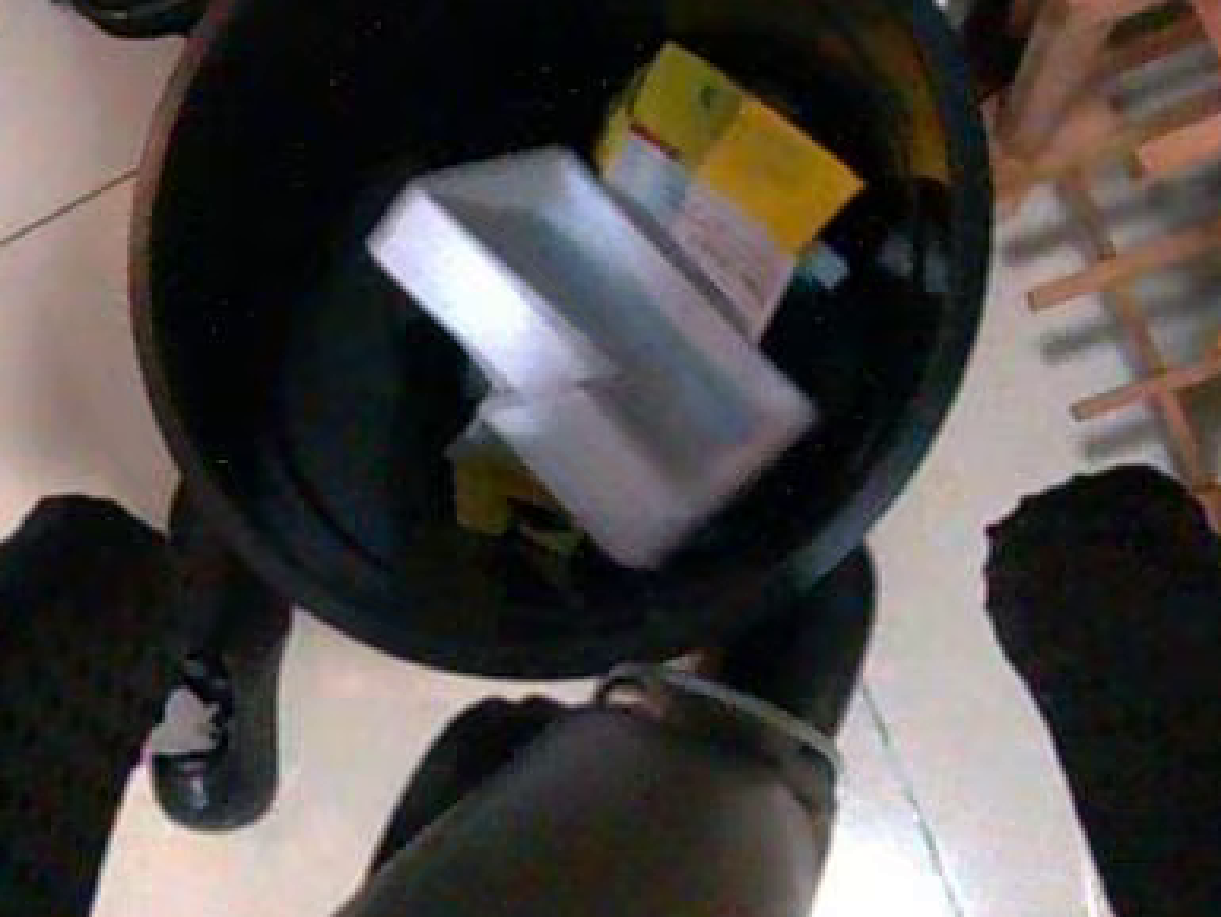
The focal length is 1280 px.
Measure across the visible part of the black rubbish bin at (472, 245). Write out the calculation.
True size ≈ 24.7 cm
Edges: (134, 245), (987, 245)
Apparent size = 987 − 134 = 853 px
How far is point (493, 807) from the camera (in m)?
0.201
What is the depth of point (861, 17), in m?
0.366
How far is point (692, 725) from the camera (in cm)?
26.8
